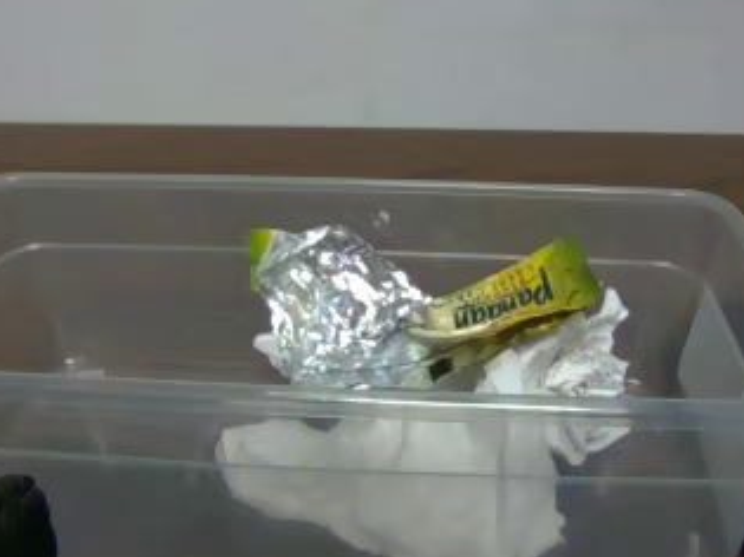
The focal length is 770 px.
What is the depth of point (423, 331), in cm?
29.7
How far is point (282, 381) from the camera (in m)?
0.345
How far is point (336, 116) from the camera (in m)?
0.604
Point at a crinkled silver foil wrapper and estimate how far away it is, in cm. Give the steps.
Location: (346, 300)
Edge pixels: (272, 311), (422, 303)
Span in pixels = sqrt((422 - 272)**2 + (311 - 303)**2) = 150 px
Physical span ~ 6.4 cm
Distance = focal length * physical span / span in pixels = 770 * 6.4 / 150 = 32.9 cm
